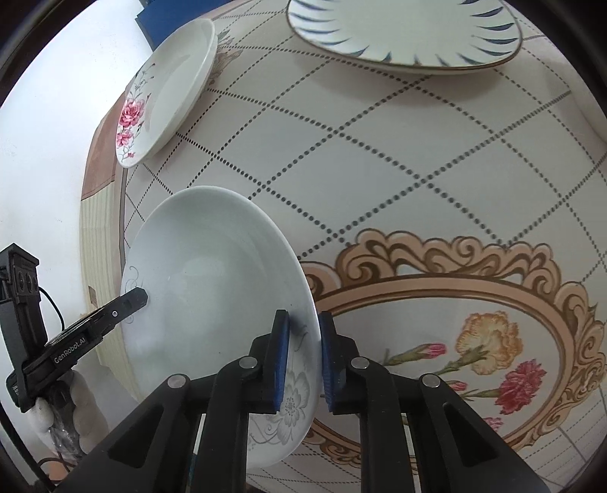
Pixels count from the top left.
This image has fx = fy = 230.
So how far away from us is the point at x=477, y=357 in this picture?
0.11 meters.
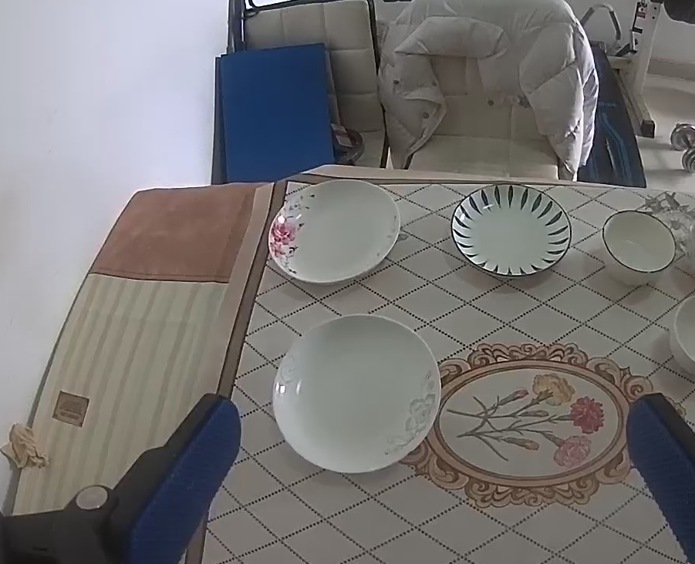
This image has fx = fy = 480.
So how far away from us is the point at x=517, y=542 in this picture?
0.45 meters.
